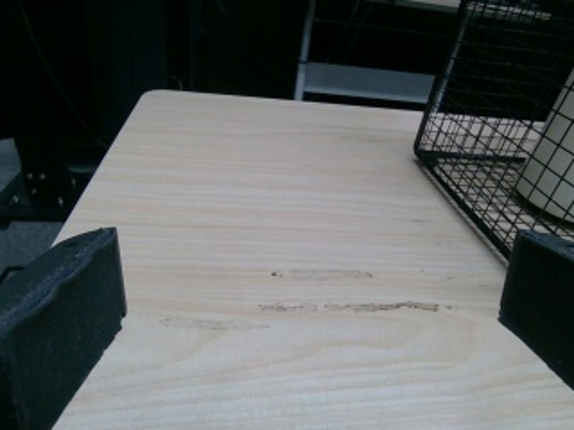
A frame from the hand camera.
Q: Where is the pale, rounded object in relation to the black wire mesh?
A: The pale, rounded object is behind the black wire mesh, on the right side of the view.
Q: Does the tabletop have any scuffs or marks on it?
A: Yes, it does.
Q: What's the distance to the spot at pixel [329, 375] from the camera position (mm)?
A: Approx. 170 mm
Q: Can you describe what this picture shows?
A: A light wood-grain table with some worn marks is seen between two dark gripper fingers, with a black wire basket and a pale rounded object at the right.
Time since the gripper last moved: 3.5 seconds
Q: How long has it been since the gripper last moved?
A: It has been 3.5 seconds since the gripper last moved.
Q: closer one? the spot at pixel [49, 210] / the basket at [472, 196]
A: The basket at [472, 196]
